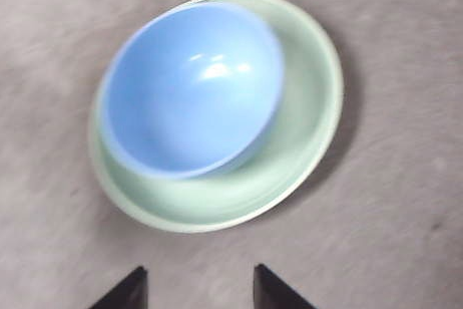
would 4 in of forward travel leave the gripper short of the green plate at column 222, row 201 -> Yes.
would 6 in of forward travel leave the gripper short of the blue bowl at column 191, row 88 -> Yes.
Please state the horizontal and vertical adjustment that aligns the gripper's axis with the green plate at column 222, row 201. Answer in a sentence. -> It's 0.7 in right and 2.7 in down in the gripper's frame.
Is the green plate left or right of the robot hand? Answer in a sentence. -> The answer is right.
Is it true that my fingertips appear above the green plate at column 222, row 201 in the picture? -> No.
